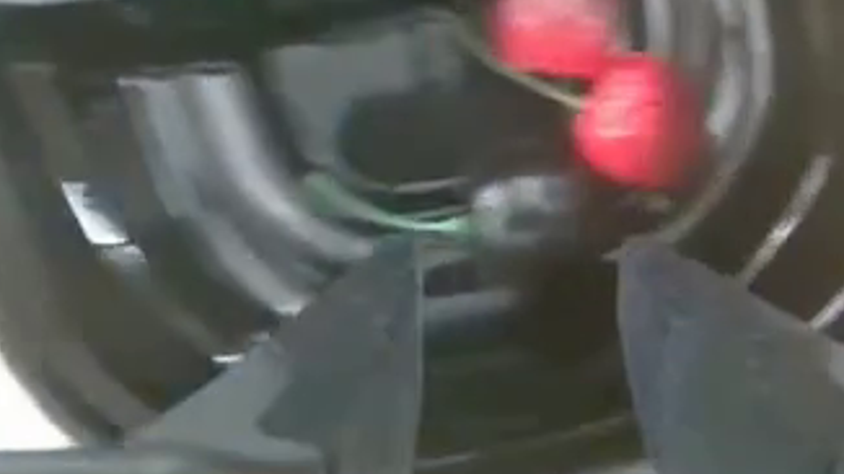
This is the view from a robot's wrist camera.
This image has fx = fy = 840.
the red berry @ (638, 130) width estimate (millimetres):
20
